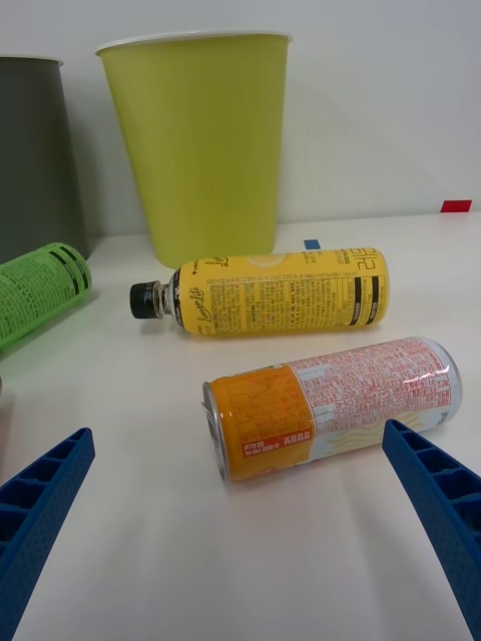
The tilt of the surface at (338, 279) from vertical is 36 degrees.
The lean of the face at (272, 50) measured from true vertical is 15 degrees.
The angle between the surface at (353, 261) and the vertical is 66 degrees.
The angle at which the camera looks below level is 30 degrees.
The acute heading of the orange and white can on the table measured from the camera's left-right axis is 15 degrees.
